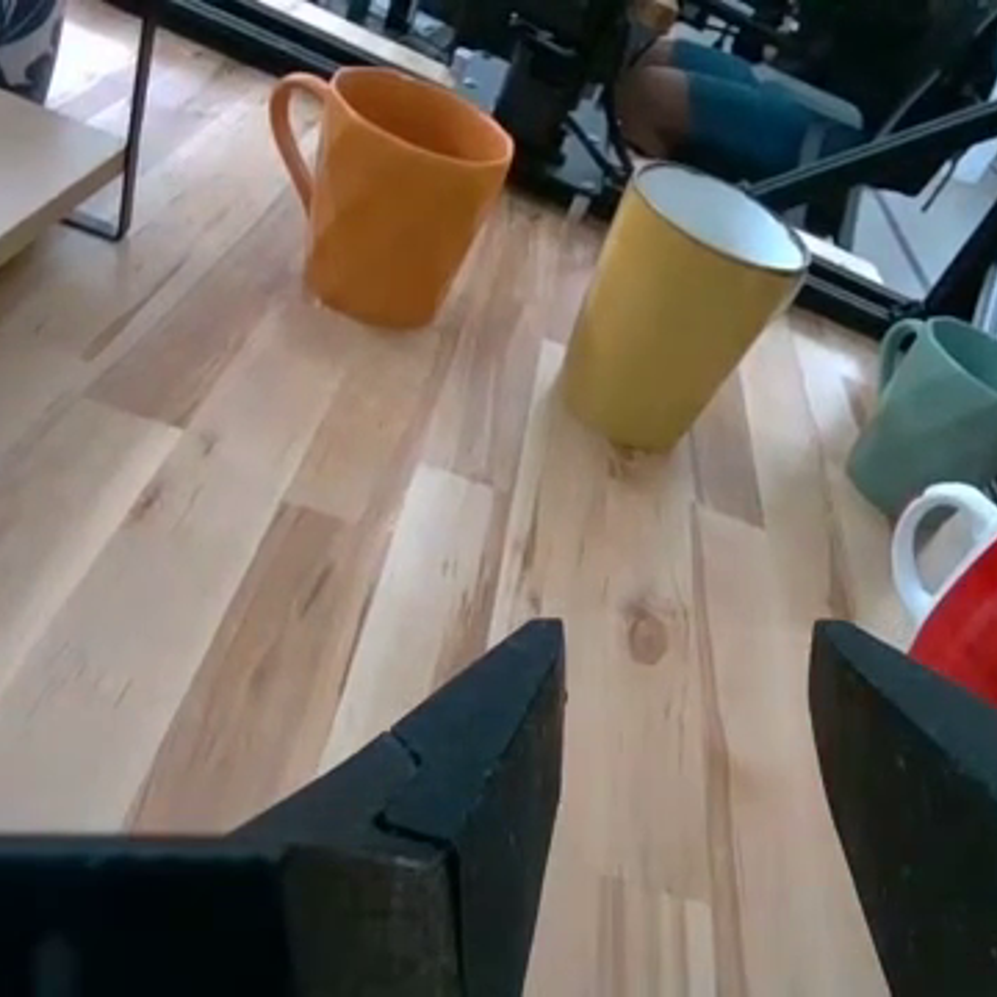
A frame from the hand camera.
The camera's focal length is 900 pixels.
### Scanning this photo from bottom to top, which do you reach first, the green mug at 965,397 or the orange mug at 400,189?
the green mug

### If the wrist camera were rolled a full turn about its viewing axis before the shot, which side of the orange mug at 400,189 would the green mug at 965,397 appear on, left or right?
right

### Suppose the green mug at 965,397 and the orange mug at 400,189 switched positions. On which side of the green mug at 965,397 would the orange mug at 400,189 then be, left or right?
right

